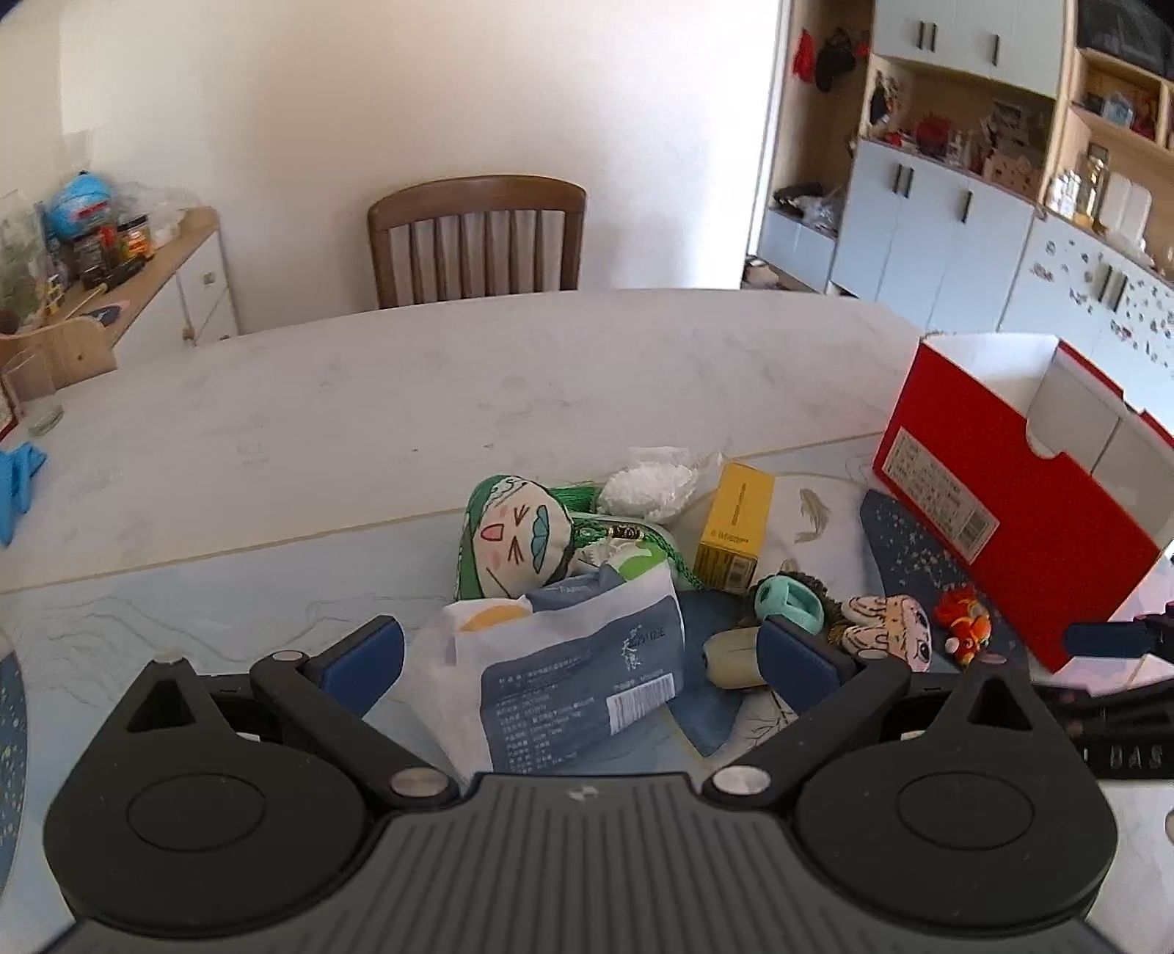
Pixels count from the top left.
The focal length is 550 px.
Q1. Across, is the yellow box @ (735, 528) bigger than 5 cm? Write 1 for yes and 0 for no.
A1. 0

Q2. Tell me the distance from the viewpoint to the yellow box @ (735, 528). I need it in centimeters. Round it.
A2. 27

